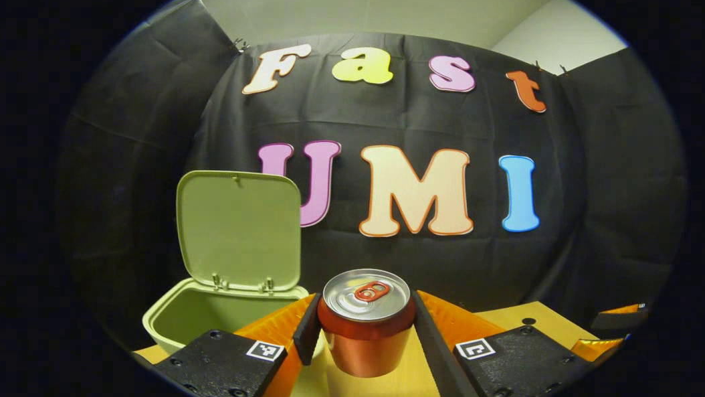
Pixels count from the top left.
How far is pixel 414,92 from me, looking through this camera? 24.7 inches
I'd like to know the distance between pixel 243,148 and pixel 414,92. 25.3 inches
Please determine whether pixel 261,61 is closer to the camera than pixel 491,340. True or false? false
